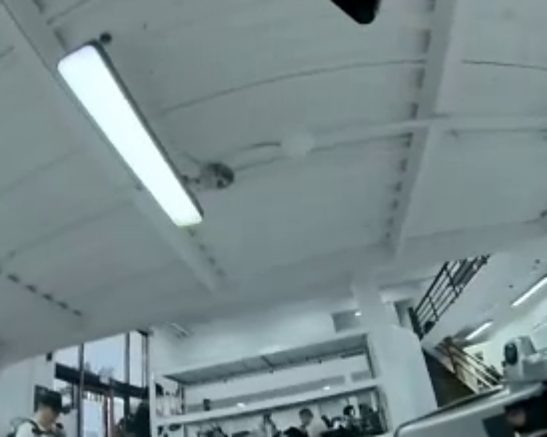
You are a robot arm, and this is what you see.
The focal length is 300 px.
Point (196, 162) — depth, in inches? Around 87.7 in.
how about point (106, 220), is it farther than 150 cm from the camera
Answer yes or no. Yes.
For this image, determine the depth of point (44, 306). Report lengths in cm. I'd say 313.9 cm.
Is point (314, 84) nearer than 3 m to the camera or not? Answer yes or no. Yes.
